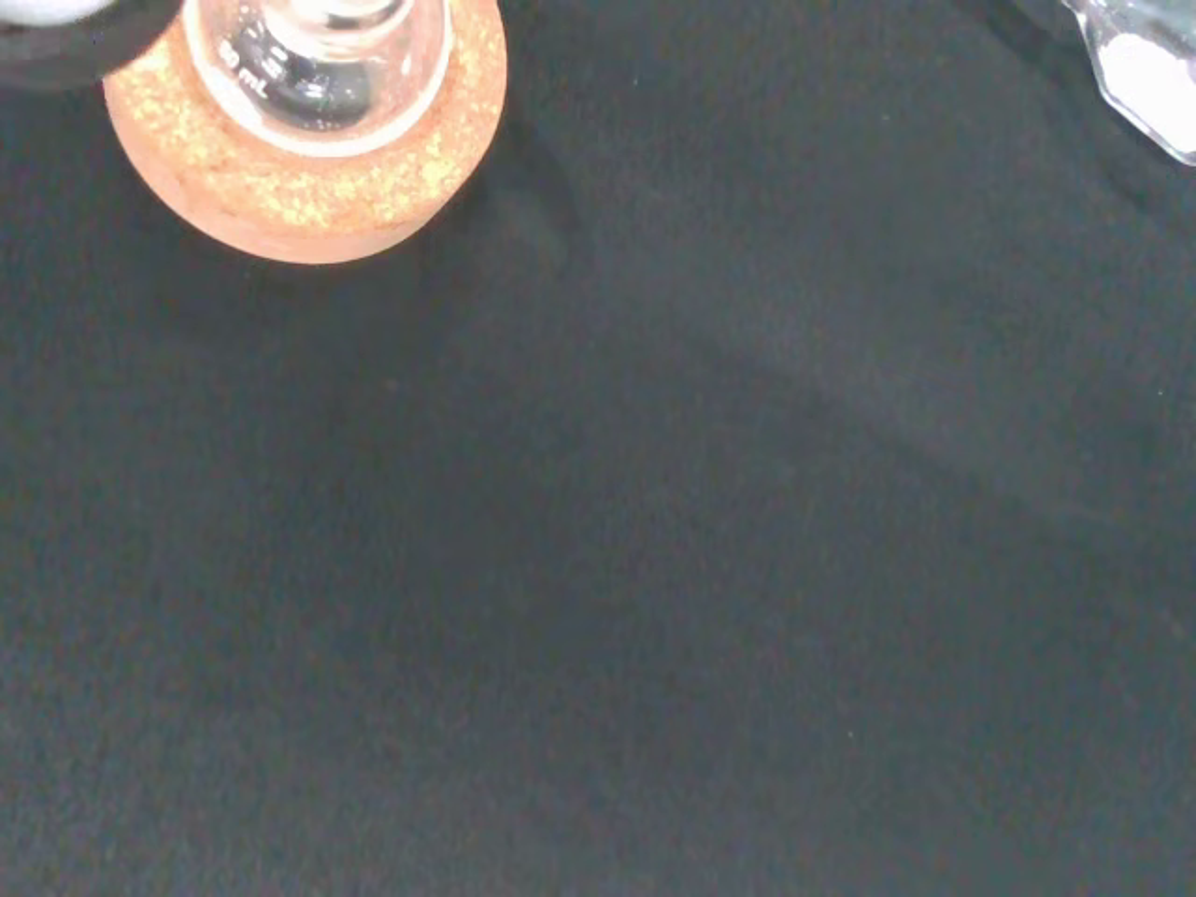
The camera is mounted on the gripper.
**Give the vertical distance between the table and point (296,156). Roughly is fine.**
It's 29 mm up.

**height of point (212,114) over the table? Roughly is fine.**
It's 29 mm up.

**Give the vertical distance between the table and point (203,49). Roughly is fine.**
It's 31 mm up.

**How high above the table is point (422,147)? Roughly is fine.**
Its height is 30 mm.

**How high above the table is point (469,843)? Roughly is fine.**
Its height is 0 mm.

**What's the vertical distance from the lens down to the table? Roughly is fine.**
The camera is at 251 mm.

